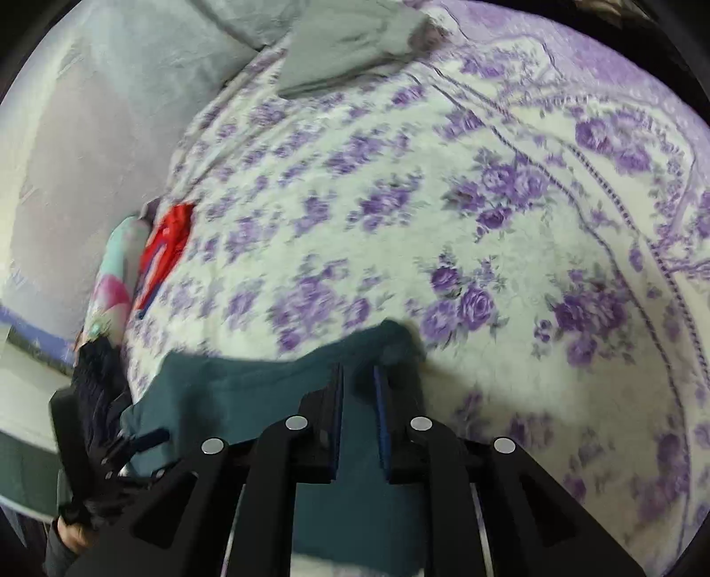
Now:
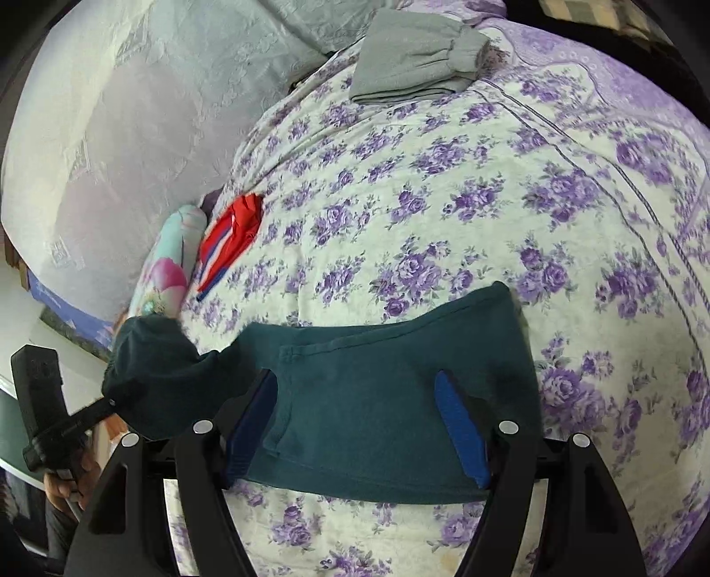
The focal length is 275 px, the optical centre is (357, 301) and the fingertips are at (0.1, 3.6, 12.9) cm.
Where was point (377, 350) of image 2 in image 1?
[261, 393]
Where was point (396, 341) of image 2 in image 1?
[277, 385]
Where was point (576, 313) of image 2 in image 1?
[504, 359]
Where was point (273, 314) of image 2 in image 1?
[190, 341]
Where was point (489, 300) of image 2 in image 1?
[375, 344]
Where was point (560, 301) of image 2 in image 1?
[482, 343]
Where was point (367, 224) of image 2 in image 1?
[272, 238]
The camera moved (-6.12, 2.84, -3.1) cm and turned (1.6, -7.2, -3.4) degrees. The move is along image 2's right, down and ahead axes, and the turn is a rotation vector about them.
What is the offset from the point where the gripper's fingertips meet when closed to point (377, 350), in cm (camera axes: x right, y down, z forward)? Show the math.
Match in image 1: (261, 393)
Lens distortion: too large to triangulate
Depth: about 21.0 cm
Right of the camera = (x - centre x) * depth / focal length = (377 - 357) * 21.0 / 275 = 1.5 cm
Down from the camera = (y - centre y) * depth / focal length = (350 - 301) * 21.0 / 275 = 3.7 cm
From the fingertips = (right, down, depth) - fingertips = (1.5, 3.7, 21.0) - (0.1, 3.6, 12.9) = (1.4, 0.1, 8.1) cm
Is that point where the fingertips would close? no
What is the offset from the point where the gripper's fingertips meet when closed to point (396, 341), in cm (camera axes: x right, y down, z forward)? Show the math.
Match in image 1: (277, 385)
Lens distortion: small
Corrected for the turn = (277, 385) rotated by (-1.6, 7.2, 3.4) degrees = (308, 387)
Shift in x = 308 - 396 = -88 px
Pixels from centre = 308 - 357 = -49 px
Depth = (focal length * move right - pixels from centre * move ahead) / shift = (275 * (-6.12) - (-49) * (-3.1)) / (-88) = (-1683 - 151.9) / (-88) = -1834.9 / (-88) = 20.9 cm
Right of the camera = (x - centre x) * depth / focal length = (396 - 357) * 20.9 / 275 = 3.0 cm
Down from the camera = (y - centre y) * depth / focal length = (341 - 301) * 20.9 / 275 = 3.0 cm
From the fingertips = (right, down, depth) - fingertips = (3.0, 3.0, 20.9) - (0.1, 3.6, 12.9) = (2.9, -0.6, 8.0) cm
Is that point where the fingertips would close? no
